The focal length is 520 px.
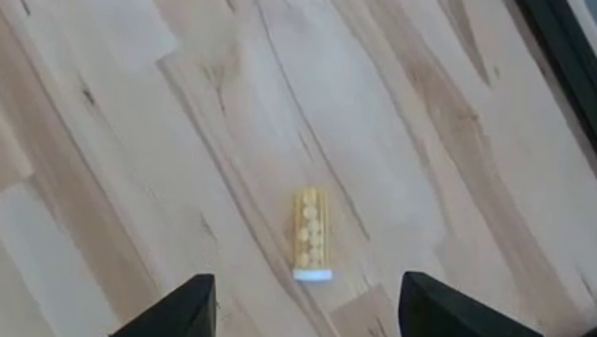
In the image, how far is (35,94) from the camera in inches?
13.69

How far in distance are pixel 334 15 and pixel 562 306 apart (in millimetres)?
268

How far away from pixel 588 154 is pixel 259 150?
0.785 ft

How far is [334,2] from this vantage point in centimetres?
37.5

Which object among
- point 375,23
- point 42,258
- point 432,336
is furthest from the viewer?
point 375,23

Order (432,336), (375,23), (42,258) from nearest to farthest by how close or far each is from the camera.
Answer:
(432,336) < (42,258) < (375,23)

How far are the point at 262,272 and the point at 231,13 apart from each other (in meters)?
0.18

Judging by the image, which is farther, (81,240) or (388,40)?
(388,40)

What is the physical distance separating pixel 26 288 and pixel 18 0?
200mm

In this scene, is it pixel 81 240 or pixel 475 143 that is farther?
pixel 475 143

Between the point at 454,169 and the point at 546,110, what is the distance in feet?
0.26

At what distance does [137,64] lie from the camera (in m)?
0.36

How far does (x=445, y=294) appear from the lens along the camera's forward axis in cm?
9.3

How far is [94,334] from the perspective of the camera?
0.34 metres

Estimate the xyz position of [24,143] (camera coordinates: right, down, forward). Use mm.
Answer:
(-191, -17, 345)

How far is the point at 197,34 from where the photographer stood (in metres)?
0.36

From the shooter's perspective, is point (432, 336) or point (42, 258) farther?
point (42, 258)

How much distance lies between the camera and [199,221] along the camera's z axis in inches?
13.98

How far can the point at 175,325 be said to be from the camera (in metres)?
0.08

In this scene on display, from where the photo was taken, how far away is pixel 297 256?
356 millimetres

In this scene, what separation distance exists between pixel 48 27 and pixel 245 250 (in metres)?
0.21

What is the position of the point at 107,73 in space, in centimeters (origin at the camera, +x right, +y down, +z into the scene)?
(-13.4, -6.6, 35.4)

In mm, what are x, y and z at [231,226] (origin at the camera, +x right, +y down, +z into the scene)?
(-48, 41, 357)
